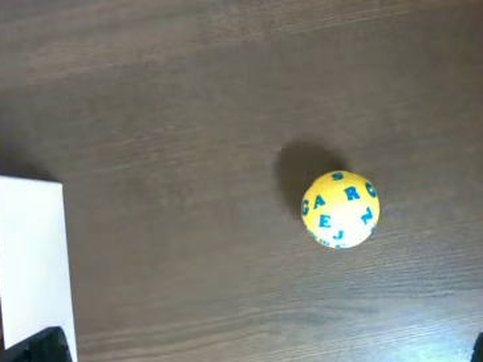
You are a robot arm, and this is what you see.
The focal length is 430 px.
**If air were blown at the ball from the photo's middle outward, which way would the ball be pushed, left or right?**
right

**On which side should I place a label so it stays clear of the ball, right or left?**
left

